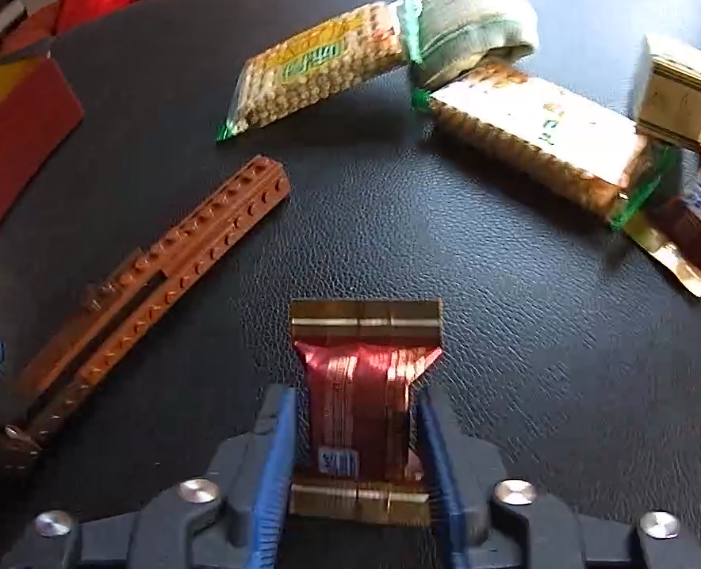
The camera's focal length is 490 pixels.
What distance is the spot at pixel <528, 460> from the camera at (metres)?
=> 0.126 metres
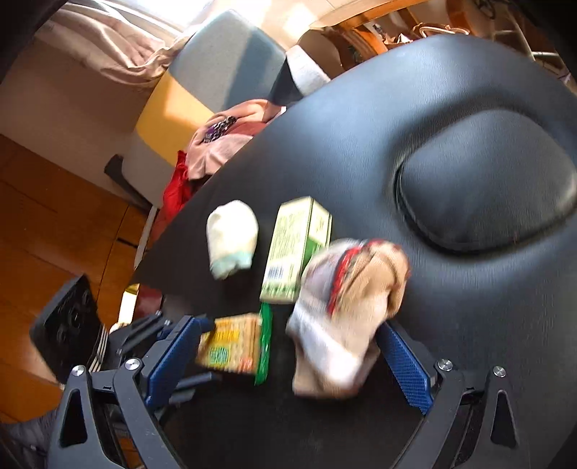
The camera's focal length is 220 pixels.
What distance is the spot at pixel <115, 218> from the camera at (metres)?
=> 1.373 metres
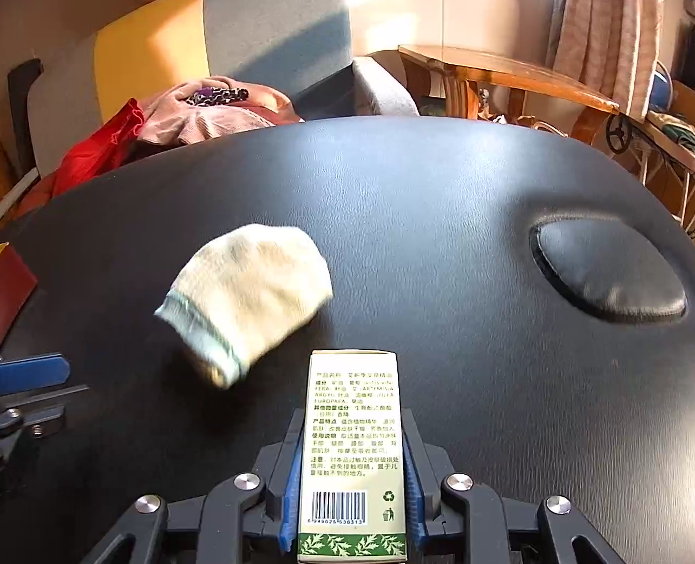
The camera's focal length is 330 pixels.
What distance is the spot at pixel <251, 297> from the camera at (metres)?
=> 0.141 metres
